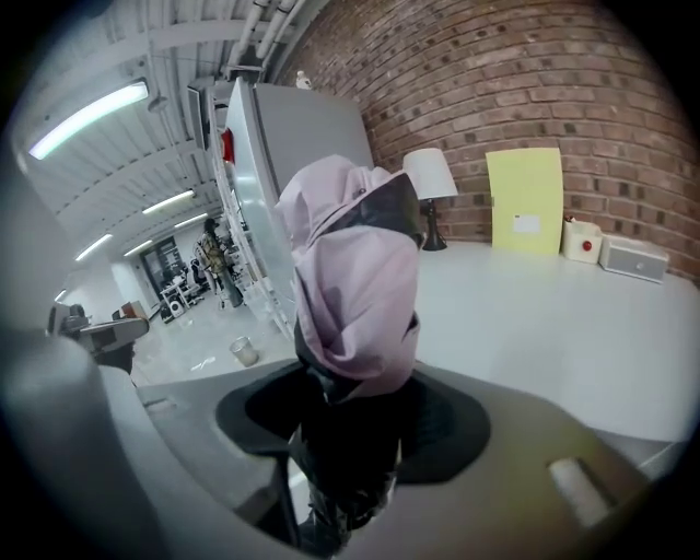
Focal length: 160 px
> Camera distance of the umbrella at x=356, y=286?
The depth is 0.072 m.
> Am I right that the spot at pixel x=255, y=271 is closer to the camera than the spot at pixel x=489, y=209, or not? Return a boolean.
False
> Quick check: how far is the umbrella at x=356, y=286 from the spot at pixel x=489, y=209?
Around 0.713 m, point to point.
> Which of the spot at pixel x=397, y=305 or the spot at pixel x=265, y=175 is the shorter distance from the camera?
The spot at pixel x=397, y=305 is the nearer one.
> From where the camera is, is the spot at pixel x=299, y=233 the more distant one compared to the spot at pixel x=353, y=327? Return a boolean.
True
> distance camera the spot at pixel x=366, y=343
About 0.066 m.
